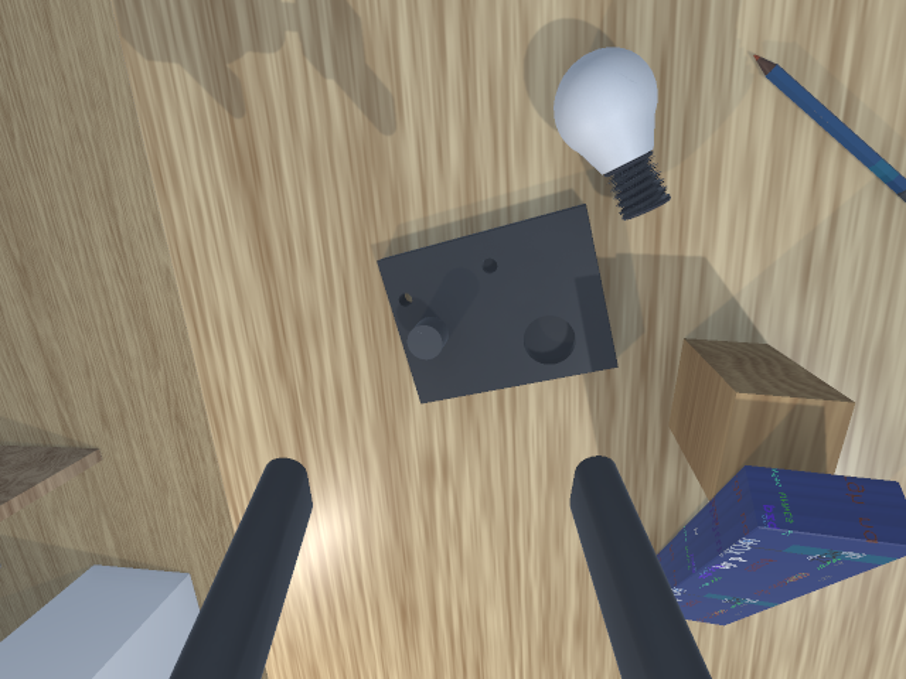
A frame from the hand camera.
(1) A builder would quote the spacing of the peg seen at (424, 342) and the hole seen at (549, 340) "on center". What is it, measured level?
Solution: 71 millimeters
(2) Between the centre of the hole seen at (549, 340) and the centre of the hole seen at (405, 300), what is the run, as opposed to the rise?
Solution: 91 millimeters
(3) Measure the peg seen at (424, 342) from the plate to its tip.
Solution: 20 millimeters
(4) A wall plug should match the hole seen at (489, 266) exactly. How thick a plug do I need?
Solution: 9 millimeters
